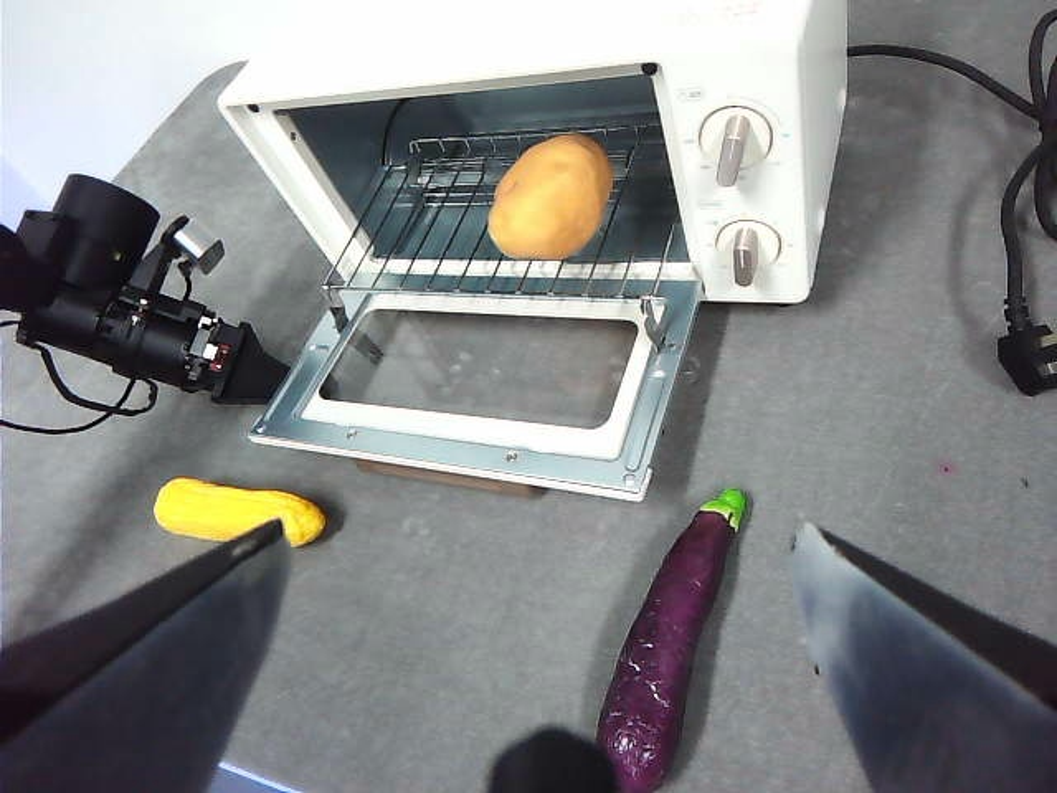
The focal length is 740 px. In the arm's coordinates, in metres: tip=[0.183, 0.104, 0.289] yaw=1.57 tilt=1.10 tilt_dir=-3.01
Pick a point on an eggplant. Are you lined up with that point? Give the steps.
Eggplant: at (639, 719)
Going straight down, the gripper lands: below the image
Gap right in the image ≈ -0.014 m
Gap up in the image ≈ 0.044 m
Image right, in the arm's axes = (cos(yaw), sin(yaw)) = (cos(1.57), sin(1.57)) = (0.001, 1.000)
Image up, in the arm's axes = (-sin(yaw), cos(yaw)) = (-1.000, 0.001)
Move = gap right * image right + gap up * image up = -0.014 * (0.001, 1.000) + 0.044 * (-1.000, 0.001) = (-0.044, -0.014) m
Goal = tip + move = (0.183, 0.104) + (-0.044, -0.014) = (0.139, 0.090) m
Length of the move = sqrt((-0.044)^2 + (-0.014)^2) = 0.046 m
Lined up (within 0.02 m)? 0.046 >= 0.02, so no
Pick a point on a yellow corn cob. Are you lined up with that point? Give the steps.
Yellow corn cob: at (192, 508)
Going straight down, the gripper lands: below the image
Gap right in the image ≈ -0.310 m
Gap up in the image ≈ 0.207 m
Image right, in the arm's axes = (cos(yaw), sin(yaw)) = (cos(1.57), sin(1.57)) = (0.001, 1.000)
Image up, in the arm's axes = (-sin(yaw), cos(yaw)) = (-1.000, 0.001)
Move = gap right * image right + gap up * image up = -0.310 * (0.001, 1.000) + 0.207 * (-1.000, 0.001) = (-0.207, -0.310) m
Goal = tip + move = (0.183, 0.104) + (-0.207, -0.310) = (-0.024, -0.206) m
Length of the move = sqrt((-0.207)^2 + (-0.310)^2) = 0.373 m
Lined up (within 0.02 m)? 0.373 >= 0.02, so no
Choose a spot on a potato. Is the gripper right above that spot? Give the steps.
Potato: at (552, 197)
Going straight down, the gripper lands: below the image
Gap right in the image ≈ -0.028 m
Gap up in the image ≈ 0.308 m
Image right, in the arm's axes = (cos(yaw), sin(yaw)) = (cos(1.57), sin(1.57)) = (0.001, 1.000)
Image up, in the arm's axes = (-sin(yaw), cos(yaw)) = (-1.000, 0.001)
Move = gap right * image right + gap up * image up = -0.028 * (0.001, 1.000) + 0.308 * (-1.000, 0.001) = (-0.308, -0.028) m
Goal = tip + move = (0.183, 0.104) + (-0.308, -0.028) = (-0.125, 0.076) m
Length of the move = sqrt((-0.308)^2 + (-0.028)^2) = 0.309 m
Lined up (within 0.02 m)? 0.309 >= 0.02, so no
